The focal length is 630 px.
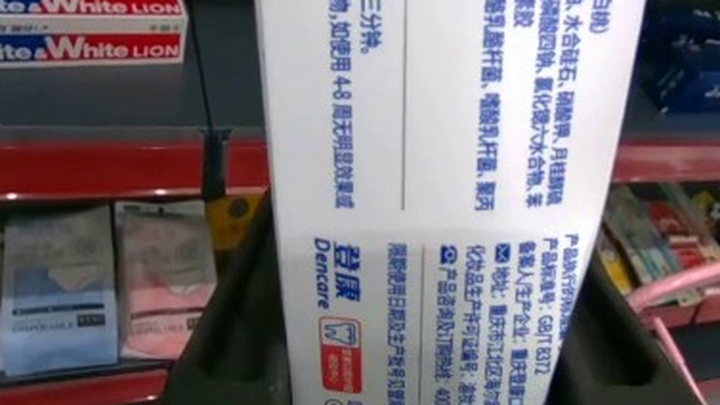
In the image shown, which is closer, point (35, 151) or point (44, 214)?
point (35, 151)

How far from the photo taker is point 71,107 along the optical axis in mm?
402

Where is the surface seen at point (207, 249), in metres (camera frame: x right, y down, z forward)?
(-0.200, 0.063, 0.805)

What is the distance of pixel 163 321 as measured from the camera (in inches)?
29.04

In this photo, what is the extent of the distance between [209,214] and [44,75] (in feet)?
1.46

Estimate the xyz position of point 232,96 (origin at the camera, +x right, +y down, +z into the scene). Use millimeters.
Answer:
(-93, -76, 450)

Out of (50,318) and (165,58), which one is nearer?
(165,58)

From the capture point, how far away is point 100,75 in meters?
0.43

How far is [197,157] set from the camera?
0.42 meters

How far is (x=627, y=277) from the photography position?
103.1 centimetres

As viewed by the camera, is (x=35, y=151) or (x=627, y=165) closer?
(x=35, y=151)

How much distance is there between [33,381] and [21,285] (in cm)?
10.9

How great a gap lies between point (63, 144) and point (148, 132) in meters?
0.05

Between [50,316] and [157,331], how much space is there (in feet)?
0.39

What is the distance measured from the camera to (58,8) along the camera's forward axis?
399mm

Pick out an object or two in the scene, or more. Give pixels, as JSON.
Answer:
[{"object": "white toothpaste box", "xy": [459, 104]}]

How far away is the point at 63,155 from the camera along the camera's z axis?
389mm

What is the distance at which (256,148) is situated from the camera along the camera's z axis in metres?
0.43
